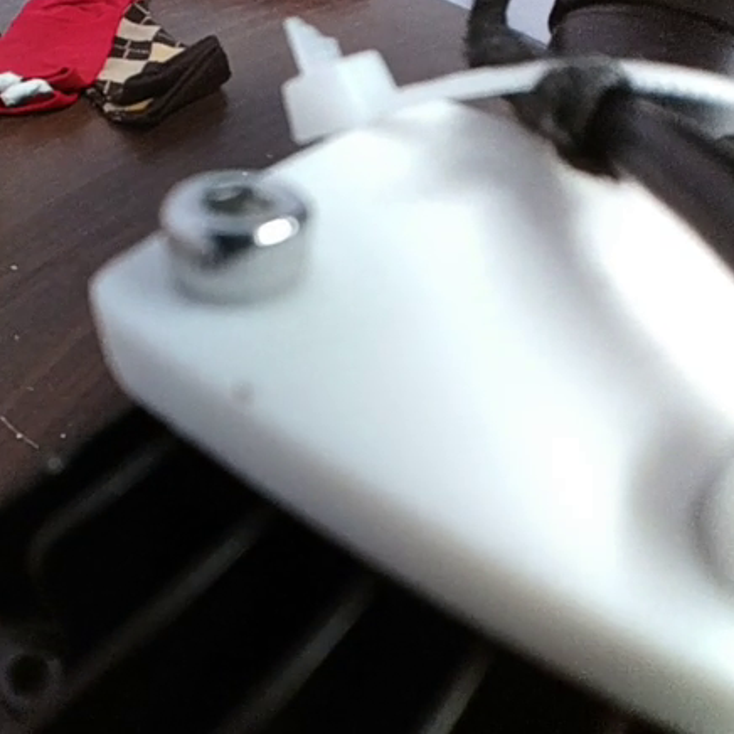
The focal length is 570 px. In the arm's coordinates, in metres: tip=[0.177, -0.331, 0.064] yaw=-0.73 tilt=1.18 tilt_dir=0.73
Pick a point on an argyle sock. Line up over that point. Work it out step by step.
Argyle sock: at (152, 76)
Where the gripper would land: (334, 677)
Error right in the picture ~ -0.121 m
Error up in the picture ~ 0.257 m
Picture right, in the arm's axes = (cos(yaw), sin(yaw)) = (cos(-0.73), sin(-0.73)) = (0.745, -0.667)
Picture up, in the arm's axes = (-sin(yaw), cos(yaw)) = (0.667, 0.745)
Move = error right * picture right + error up * picture up = -0.121 * (0.745, -0.667) + 0.257 * (0.667, 0.745) = (0.081, 0.272) m
Goal = tip + move = (0.177, -0.331) + (0.081, 0.272) = (0.258, -0.059) m
Distance to move = sqrt(0.081**2 + 0.272**2) = 0.284 m
Lined up already (within 0.02 m)? 0.284 >= 0.02, so no
